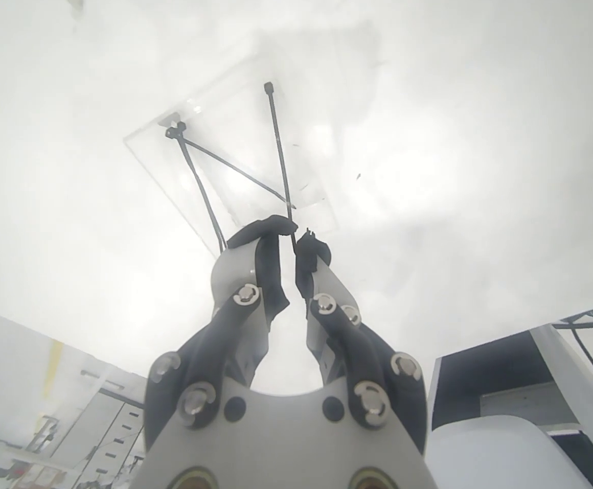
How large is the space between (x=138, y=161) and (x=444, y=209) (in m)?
0.233

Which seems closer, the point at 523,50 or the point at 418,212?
the point at 523,50

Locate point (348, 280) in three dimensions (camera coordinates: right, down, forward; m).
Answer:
(0.049, 0.034, 0.217)

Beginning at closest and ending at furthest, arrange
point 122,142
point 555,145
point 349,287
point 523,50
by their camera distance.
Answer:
1. point 523,50
2. point 555,145
3. point 122,142
4. point 349,287

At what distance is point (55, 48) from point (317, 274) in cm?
21.2

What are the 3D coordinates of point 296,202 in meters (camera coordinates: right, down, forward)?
(-0.001, -0.033, 0.177)

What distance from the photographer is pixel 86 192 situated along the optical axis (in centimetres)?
19.9

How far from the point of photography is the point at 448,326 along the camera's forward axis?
0.236 m

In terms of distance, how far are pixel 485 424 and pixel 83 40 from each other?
51.3 cm

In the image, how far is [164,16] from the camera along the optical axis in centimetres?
12.3

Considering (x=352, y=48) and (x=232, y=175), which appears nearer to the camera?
(x=352, y=48)

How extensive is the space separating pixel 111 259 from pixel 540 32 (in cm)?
36.6

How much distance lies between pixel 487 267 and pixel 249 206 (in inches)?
7.80

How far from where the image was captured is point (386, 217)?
0.575 ft

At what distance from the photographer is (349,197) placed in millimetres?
170

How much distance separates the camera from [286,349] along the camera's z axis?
1.005ft

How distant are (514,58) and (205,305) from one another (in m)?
0.314

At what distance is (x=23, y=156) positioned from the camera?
0.611 feet

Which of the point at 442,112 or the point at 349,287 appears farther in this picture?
the point at 349,287

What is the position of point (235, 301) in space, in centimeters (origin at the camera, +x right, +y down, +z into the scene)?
(-2.1, 2.0, 7.8)

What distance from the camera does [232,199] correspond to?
183 millimetres

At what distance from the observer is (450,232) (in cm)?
17.5

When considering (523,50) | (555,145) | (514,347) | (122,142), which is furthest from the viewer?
(514,347)
